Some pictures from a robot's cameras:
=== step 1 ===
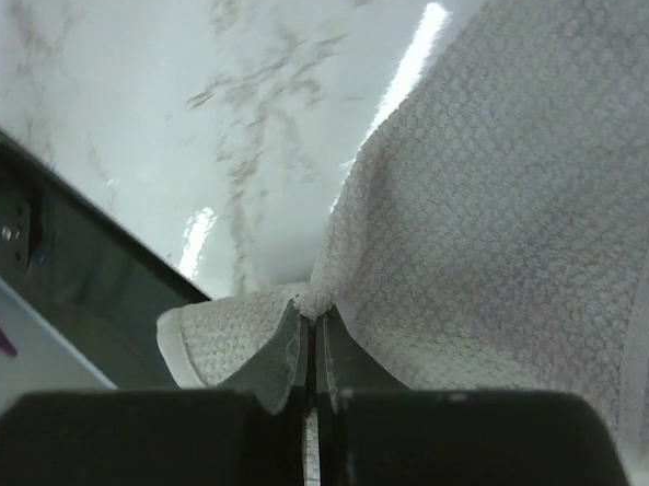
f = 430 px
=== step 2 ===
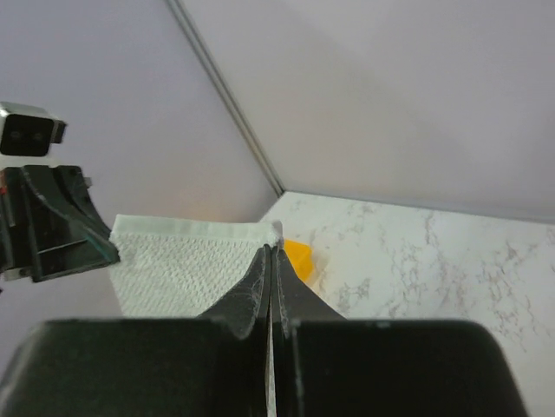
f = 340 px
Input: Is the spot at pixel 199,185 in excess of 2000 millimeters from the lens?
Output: no
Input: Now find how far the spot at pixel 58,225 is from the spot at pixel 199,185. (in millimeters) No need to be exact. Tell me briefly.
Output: Around 685 millimeters.
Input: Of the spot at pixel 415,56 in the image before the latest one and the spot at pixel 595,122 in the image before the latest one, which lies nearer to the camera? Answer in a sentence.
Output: The spot at pixel 595,122 in the image before the latest one is the nearer one.
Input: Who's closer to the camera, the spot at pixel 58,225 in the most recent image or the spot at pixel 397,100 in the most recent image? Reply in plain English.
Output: The spot at pixel 58,225 in the most recent image, it seems.
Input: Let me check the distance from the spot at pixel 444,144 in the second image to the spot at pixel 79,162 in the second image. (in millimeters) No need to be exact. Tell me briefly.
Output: Around 781 millimeters.
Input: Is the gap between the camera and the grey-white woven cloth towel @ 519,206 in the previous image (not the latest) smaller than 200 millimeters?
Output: yes
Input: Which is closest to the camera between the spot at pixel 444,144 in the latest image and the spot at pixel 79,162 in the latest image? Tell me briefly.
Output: Closer: the spot at pixel 444,144 in the latest image
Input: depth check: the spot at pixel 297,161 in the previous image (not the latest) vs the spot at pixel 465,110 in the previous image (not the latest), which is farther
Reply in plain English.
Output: the spot at pixel 297,161 in the previous image (not the latest)
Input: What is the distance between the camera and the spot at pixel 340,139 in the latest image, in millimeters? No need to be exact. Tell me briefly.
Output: The depth is 820 millimeters.
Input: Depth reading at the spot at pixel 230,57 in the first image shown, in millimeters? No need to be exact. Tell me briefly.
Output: Its depth is about 186 millimeters.
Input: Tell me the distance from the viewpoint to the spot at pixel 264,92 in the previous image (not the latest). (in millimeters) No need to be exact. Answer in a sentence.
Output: The spot at pixel 264,92 in the previous image (not the latest) sits about 184 millimeters away.
